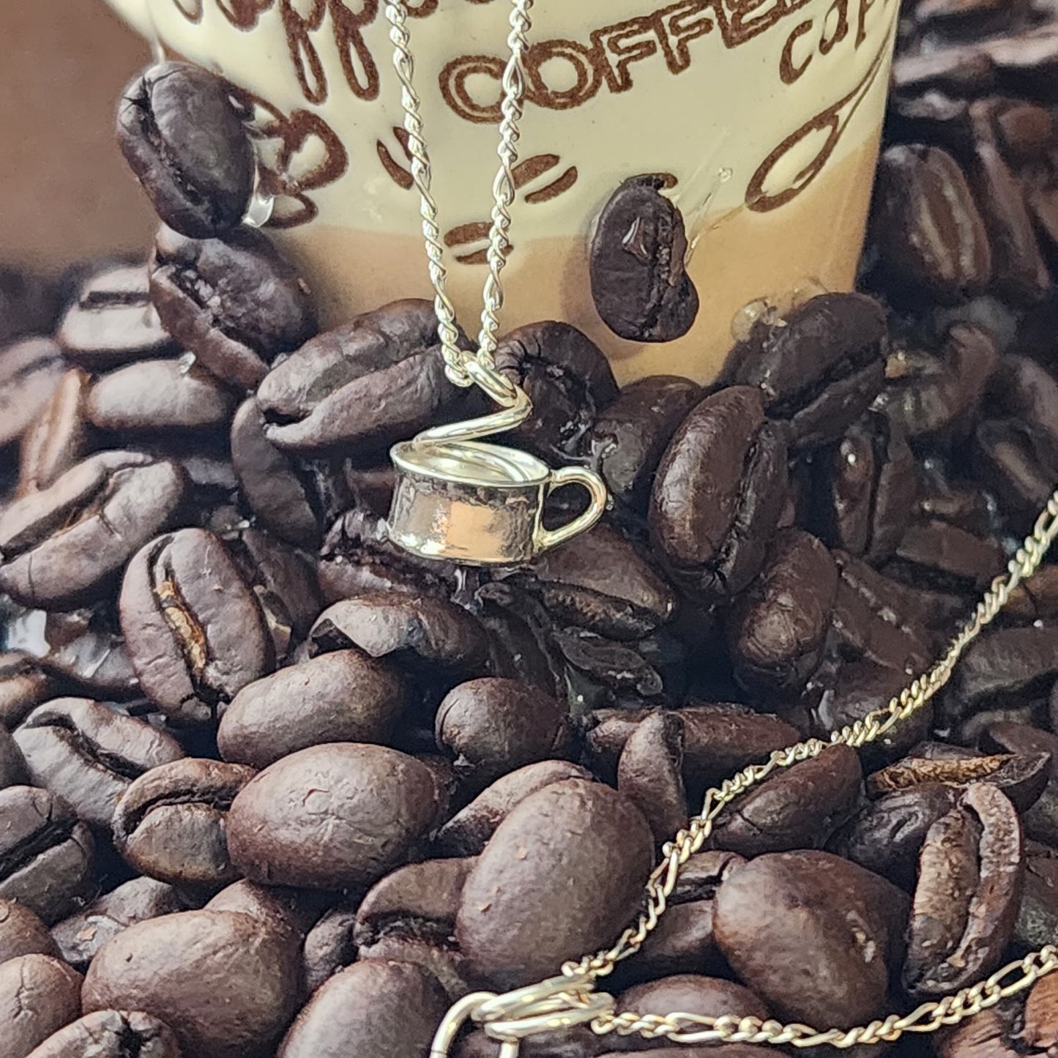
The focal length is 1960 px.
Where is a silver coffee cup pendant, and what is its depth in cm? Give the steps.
Position in the image: (480, 501)
Edges: (394, 497), (605, 508)
Size in pixels = √((605 − 394)² + (508 − 497)²) = 211 px
Physical size ≈ 1.2 cm
Depth = focal length × physical size ÷ size in pixels = 1960 × 1.2 ÷ 211 = 11.1 cm
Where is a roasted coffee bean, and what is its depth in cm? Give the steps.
Position in the image: (720, 494)
Edges: (698, 600), (741, 386)
Size in pixels = √((741 − 698)² + (600 − 386)²) = 218 px
Physical size ≈ 1.2 cm
Depth = focal length × physical size ÷ size in pixels = 1960 × 1.2 ÷ 218 = 10.8 cm
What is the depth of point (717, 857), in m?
0.101
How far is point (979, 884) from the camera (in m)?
0.098
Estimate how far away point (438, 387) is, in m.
0.113
